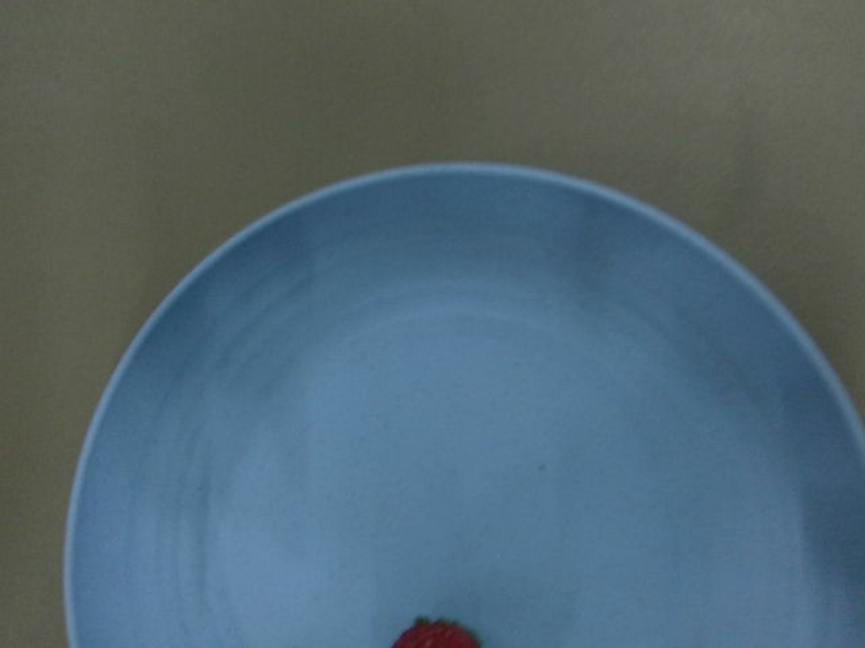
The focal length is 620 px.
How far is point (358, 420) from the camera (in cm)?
19.5
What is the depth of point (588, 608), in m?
0.182
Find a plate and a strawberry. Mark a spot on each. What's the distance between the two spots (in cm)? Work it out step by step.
Plate: at (479, 394), depth: about 18.9 cm
Strawberry: at (427, 628), depth: about 18.7 cm
Gap across the image: about 7.1 cm
Depth gap = 18.9 - 18.7 = 0.2 cm
Distance = sqrt(gap across the image^2 + depth gap^2) = sqrt(7.1^2 + 0.2^2) = 7.1 cm
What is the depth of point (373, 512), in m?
0.193
